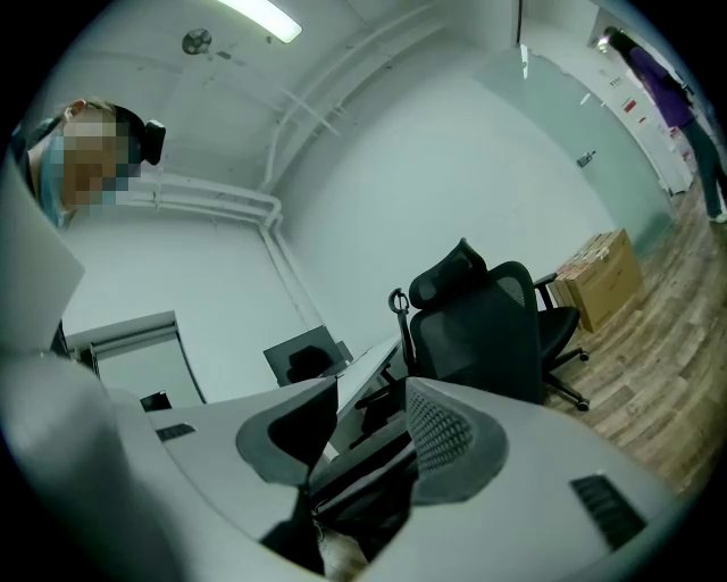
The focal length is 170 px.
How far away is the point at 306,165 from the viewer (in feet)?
6.650

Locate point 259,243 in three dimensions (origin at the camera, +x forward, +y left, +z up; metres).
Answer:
(1.909, 1.316, 0.617)

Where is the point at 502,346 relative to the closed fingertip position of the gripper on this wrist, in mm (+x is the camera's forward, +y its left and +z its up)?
(298, -405, -100)

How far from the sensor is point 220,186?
4.165 feet

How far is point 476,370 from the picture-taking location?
18.64 inches

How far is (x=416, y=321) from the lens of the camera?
0.762 metres

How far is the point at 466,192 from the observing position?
1283 millimetres

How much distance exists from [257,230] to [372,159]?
66.70 inches

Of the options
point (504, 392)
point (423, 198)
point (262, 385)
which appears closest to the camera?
point (504, 392)

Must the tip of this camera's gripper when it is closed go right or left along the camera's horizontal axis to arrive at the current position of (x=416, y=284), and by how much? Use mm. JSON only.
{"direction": "right", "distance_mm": 235}

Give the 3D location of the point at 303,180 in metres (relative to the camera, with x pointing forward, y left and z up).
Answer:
(2.053, 0.842, 1.565)

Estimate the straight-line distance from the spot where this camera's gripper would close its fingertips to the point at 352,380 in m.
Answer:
1.098

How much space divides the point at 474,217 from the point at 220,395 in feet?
7.849

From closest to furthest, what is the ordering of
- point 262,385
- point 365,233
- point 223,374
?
point 223,374 < point 262,385 < point 365,233

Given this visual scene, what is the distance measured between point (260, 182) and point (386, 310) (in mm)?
2294

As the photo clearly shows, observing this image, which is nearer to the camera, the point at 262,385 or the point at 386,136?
the point at 262,385

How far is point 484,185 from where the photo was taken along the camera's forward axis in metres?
1.192

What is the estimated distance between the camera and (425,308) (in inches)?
28.30

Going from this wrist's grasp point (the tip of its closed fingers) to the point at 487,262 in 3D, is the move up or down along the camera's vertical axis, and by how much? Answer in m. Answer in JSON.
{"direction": "up", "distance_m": 0.325}

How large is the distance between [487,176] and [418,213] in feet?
2.412

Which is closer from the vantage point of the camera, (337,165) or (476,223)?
(476,223)

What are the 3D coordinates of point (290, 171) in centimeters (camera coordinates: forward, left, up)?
(214.4, 112.1, 183.9)

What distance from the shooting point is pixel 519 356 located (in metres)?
0.355

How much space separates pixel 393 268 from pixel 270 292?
129.0cm

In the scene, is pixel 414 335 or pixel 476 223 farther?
pixel 476 223

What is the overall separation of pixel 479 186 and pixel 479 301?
1379 mm

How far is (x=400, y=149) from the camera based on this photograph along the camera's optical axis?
148.9 cm
